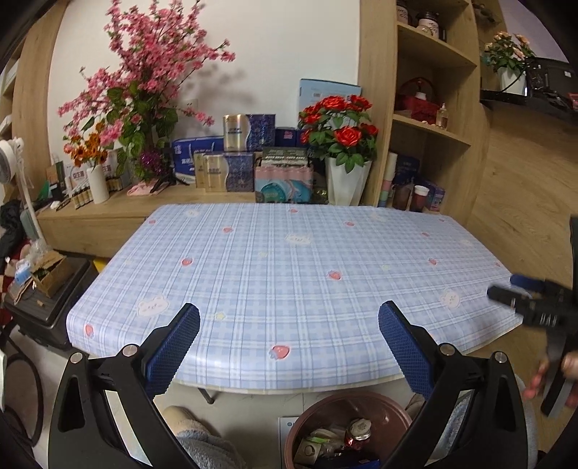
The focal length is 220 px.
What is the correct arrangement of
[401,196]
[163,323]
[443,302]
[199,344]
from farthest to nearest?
[401,196]
[443,302]
[163,323]
[199,344]

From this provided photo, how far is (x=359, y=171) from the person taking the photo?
72.4 centimetres

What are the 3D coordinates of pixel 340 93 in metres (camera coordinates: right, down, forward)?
(0.228, -0.634, 0.795)

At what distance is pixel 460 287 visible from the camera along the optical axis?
0.42 m

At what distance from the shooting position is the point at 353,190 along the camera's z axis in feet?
2.53

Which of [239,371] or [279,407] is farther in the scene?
[279,407]

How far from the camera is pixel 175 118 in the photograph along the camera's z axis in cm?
82.9

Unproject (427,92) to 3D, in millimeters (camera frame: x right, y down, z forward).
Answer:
(682, -721, 746)

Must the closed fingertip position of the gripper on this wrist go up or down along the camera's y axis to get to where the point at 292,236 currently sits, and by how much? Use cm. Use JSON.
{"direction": "up", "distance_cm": 4.3}

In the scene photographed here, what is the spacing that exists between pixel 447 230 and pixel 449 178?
1.024ft

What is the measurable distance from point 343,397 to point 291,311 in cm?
22.5

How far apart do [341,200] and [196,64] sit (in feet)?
2.75

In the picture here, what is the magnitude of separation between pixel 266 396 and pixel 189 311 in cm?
72.0

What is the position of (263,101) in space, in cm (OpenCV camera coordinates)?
(-11.1, -64.3, 88.6)

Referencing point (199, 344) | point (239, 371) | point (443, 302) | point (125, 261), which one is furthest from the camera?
point (125, 261)

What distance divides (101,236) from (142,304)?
2.555ft

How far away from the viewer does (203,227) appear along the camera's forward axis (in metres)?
0.59

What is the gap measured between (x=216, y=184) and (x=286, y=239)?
1.645 ft

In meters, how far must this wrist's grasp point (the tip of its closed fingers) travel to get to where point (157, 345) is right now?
0.08

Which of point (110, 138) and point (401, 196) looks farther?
point (401, 196)

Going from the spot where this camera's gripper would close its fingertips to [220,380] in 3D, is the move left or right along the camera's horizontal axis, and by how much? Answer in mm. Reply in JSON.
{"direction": "left", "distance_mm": 95}

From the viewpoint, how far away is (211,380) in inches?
10.24

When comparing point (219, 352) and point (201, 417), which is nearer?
point (219, 352)

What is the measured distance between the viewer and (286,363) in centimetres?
28.2

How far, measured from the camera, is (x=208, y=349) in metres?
0.29

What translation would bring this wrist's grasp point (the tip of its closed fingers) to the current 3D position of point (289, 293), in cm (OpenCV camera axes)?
(0.4, 6.3, 27.2)

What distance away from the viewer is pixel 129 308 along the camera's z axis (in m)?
0.33
